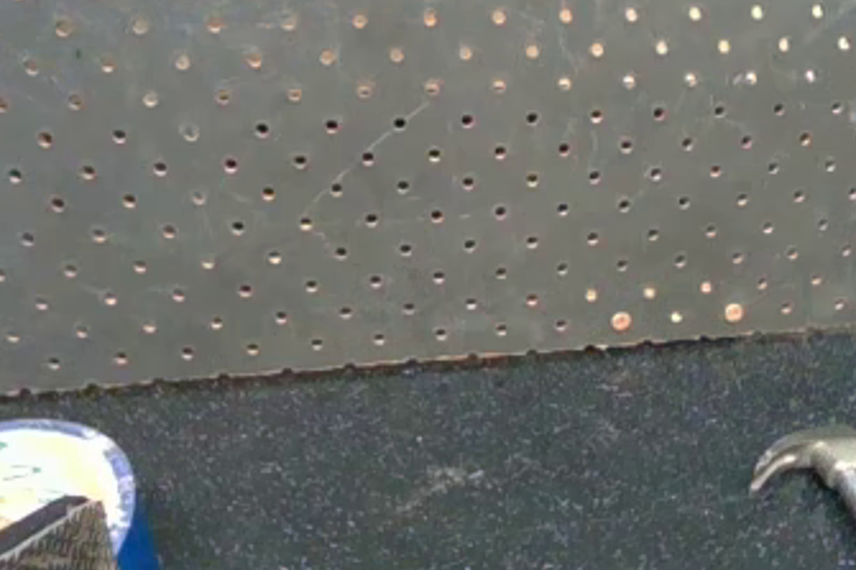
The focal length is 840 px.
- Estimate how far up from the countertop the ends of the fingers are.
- 5.9 inches
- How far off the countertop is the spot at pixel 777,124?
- 3.9 inches
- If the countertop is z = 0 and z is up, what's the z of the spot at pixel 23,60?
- 5.2 inches
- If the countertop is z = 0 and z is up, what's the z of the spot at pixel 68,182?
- 3.4 inches
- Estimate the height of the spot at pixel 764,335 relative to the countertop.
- 0.0 inches
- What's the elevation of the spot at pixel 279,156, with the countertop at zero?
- 3.7 inches
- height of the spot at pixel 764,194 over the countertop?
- 2.7 inches
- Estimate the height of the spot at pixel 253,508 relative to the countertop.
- 0.0 inches
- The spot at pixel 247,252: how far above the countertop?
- 2.2 inches
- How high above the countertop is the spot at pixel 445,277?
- 1.6 inches
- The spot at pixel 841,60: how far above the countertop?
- 4.8 inches
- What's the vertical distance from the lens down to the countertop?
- 8.9 inches
